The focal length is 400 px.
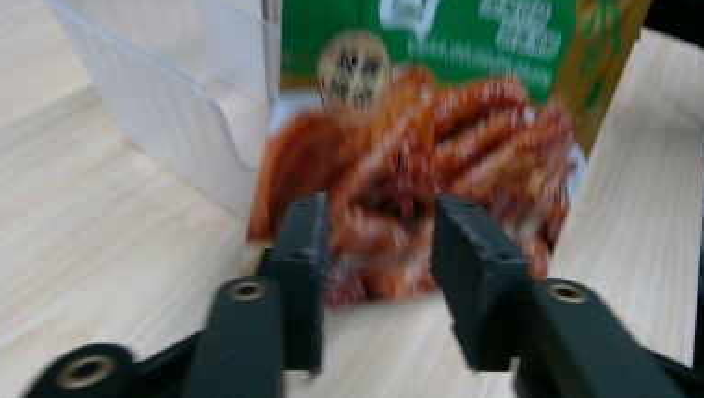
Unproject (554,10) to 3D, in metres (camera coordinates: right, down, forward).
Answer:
(0.071, -0.066, 0.142)

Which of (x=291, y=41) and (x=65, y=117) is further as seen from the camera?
(x=65, y=117)

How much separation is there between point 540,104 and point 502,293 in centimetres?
10.9

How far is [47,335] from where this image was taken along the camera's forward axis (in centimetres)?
17.2

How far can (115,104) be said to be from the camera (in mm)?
211

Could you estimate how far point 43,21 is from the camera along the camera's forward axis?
1.040 feet

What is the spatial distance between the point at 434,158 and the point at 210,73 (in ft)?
0.683

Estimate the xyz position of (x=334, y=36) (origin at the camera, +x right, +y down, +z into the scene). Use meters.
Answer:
(-0.006, -0.053, 0.132)

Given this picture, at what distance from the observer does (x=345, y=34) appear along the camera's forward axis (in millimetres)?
132

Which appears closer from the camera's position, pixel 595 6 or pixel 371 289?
pixel 595 6

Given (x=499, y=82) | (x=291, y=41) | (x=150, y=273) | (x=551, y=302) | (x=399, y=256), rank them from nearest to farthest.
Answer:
(x=551, y=302) → (x=291, y=41) → (x=499, y=82) → (x=399, y=256) → (x=150, y=273)

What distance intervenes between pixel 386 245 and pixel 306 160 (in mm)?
50

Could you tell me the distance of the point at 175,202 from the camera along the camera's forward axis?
0.223 m

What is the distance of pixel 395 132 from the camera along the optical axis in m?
0.150

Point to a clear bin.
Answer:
(163, 91)

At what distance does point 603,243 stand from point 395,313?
0.454 feet

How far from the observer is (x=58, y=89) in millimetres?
269

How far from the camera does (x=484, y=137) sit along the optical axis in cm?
15.9
